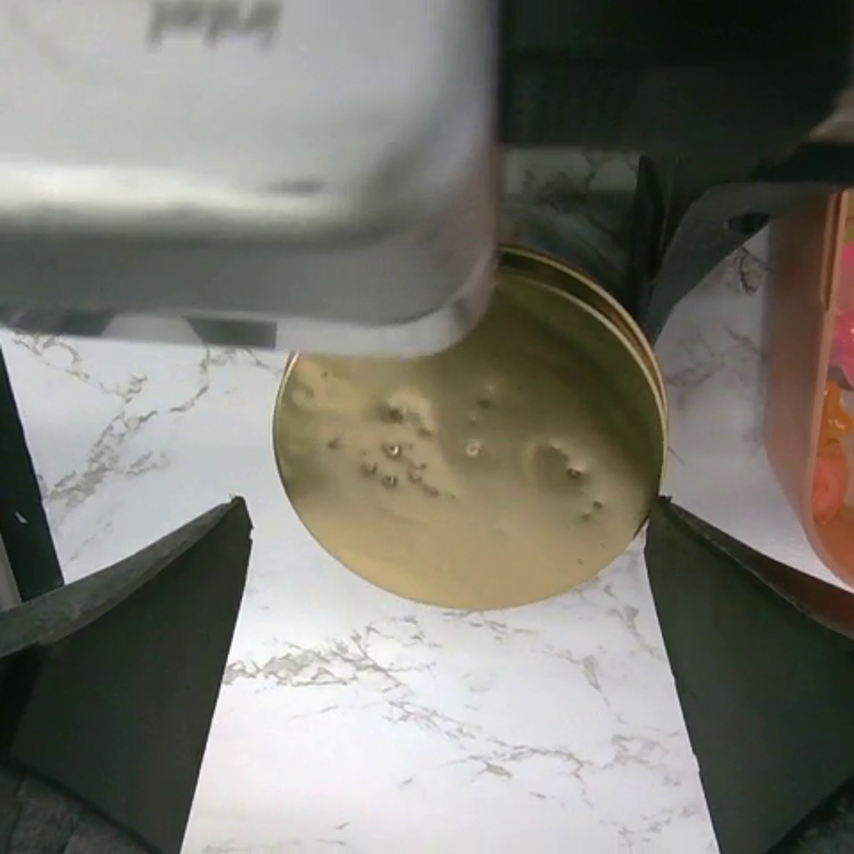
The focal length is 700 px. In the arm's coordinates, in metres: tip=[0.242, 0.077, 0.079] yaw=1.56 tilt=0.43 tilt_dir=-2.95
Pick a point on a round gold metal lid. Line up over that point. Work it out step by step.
Round gold metal lid: pixel (477, 475)
Going straight down, the gripper lands at: (444, 521)
Error right in the image ≈ 0.007 m
Error up in the image ≈ 0.011 m
Image right, in the arm's axes = (cos(yaw), sin(yaw)) = (cos(1.56), sin(1.56)) = (0.011, 1.000)
Image up, in the arm's axes = (-sin(yaw), cos(yaw)) = (-1.000, 0.011)
Move = error right * image right + error up * image up = 0.007 * (0.011, 1.000) + 0.011 * (-1.000, 0.011) = (-0.011, 0.007) m
New position = tip + move = (0.242, 0.077) + (-0.011, 0.007) = (0.231, 0.084) m
Distance to move = sqrt((-0.011)^2 + 0.007^2) = 0.013 m
Already lined up (within 0.02 m)? 0.013 < 0.02, so yes
